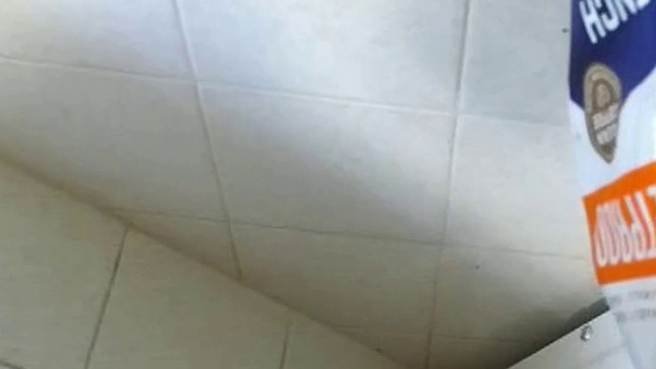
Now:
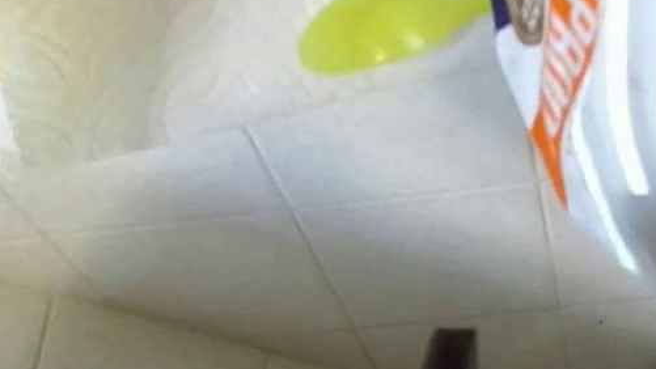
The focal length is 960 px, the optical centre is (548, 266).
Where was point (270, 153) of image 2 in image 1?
[189, 17]
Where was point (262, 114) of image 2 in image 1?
out of view
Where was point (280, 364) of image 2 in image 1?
[139, 241]
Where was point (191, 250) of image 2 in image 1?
[75, 99]
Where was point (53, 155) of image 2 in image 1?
out of view
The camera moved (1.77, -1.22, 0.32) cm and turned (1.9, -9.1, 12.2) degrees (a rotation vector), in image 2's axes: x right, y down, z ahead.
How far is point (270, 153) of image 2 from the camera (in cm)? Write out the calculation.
In image 1: (189, 17)
Lens distortion: small
Without the rotation = (189, 17) rotated by (-1.9, 9.1, -12.2) degrees = (317, 123)
Parallax in x = 317 − 270 = 47 px
Pixels from centre = 317 − 548 = -231 px
Depth = (focal length × move right − pixels from centre × move ahead) / parallax = (960 × 1.77 − (-231) × 0.32) / 47 = (1699.2 − (-73.92)) / 47 = 1773.12 / 47 = 37.7 cm
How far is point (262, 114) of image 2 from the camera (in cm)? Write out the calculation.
In image 1: out of view, so can't triangulate
Depth ≈ 34.5 cm
